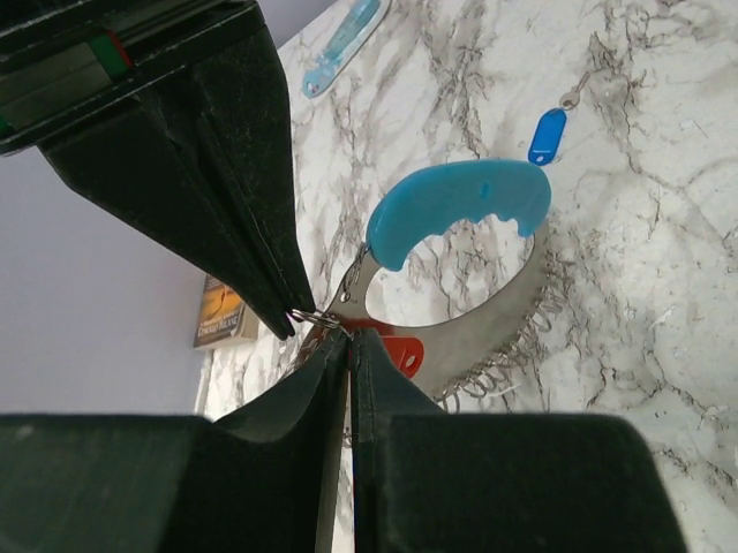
Question: distance camera point [353, 233]
In centimeters, please. Digits only.
Answer: 47.8

Question: For this image, determine the depth of point [230, 105]. In centimeters, please. Digits only.
Answer: 10.2

Question: Guess how far point [175, 533] is from the lens. In centimeters, please. Digits only.
Answer: 3.6

Question: depth from camera for point [153, 203]
In centimeters, please. Digits only.
Answer: 10.1

Question: Tell me which of point [96, 381] and point [187, 103] sits nearer to the lens.
Answer: point [187, 103]

